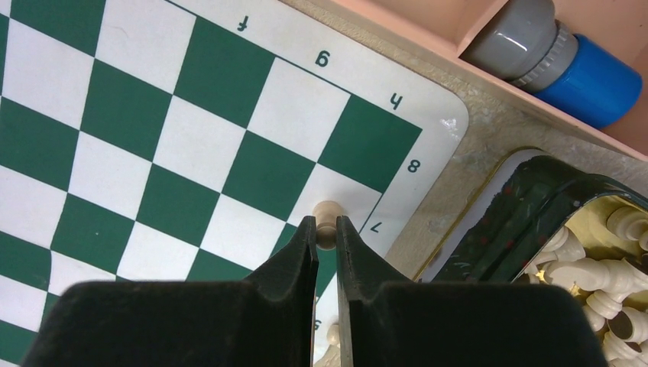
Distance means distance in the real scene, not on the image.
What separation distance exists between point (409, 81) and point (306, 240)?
0.283ft

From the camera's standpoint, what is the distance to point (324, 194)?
0.555ft

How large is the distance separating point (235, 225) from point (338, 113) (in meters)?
0.081

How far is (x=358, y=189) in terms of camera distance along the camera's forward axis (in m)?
0.168

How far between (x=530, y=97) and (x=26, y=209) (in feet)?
0.803

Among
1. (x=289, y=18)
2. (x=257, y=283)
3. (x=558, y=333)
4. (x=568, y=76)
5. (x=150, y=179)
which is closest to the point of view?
(x=558, y=333)

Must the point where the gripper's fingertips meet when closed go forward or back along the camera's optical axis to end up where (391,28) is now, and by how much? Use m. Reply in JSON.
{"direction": "back", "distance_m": 0.045}

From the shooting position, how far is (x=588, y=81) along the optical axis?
11.9 cm

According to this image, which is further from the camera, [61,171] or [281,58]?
[61,171]

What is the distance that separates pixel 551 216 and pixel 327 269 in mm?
111

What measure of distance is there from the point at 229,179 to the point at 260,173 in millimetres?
17

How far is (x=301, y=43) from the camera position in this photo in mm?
144

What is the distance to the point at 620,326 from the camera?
17.9 cm

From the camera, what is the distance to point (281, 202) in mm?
172

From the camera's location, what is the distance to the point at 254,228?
0.178 meters

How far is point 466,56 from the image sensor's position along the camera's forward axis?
0.392 ft

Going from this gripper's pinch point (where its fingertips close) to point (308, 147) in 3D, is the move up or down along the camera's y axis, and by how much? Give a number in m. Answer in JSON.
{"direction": "up", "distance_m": 0.035}

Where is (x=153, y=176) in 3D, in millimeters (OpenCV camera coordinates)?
(-90, -6, 169)

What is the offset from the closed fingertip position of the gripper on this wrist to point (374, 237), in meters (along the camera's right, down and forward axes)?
(0.025, 0.011, 0.028)

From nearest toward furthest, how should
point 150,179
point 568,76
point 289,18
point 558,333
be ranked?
point 558,333, point 568,76, point 289,18, point 150,179

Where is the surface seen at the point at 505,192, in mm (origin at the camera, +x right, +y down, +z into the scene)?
(79, 2, 148)

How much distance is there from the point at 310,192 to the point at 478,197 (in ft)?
0.277

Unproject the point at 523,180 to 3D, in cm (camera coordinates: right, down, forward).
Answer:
(8.2, -0.3, 14.0)

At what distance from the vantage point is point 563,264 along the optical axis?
163 millimetres

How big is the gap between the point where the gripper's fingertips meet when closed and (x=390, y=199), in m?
0.039

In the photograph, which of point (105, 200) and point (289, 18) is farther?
point (105, 200)
